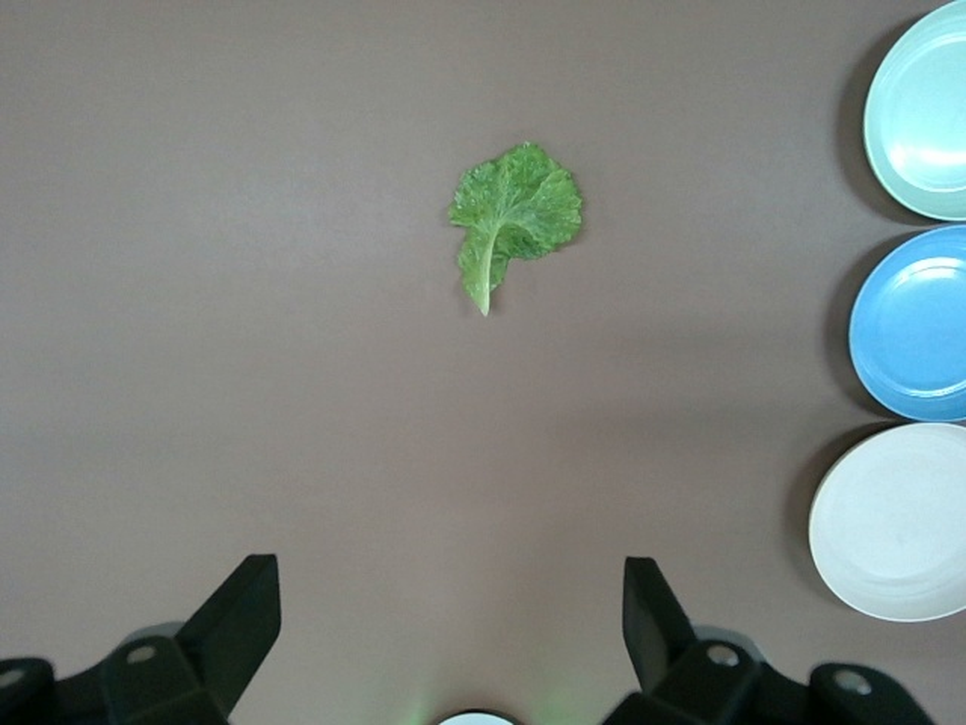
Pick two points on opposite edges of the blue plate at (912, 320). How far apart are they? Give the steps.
Physical size ≈ 17.7 cm
Edges: (907, 242), (907, 417)
Size in pixels = 417 - 242 = 175 px
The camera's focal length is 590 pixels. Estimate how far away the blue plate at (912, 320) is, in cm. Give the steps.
Depth = focal length · physical size / size in pixels = 590 · 17.7 / 175 = 59.7 cm
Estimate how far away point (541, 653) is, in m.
0.69
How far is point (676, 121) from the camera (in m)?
0.58
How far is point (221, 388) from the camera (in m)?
0.64
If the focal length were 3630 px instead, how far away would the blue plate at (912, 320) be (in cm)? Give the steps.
Depth = focal length · physical size / size in pixels = 3630 · 17.7 / 175 = 367.1 cm
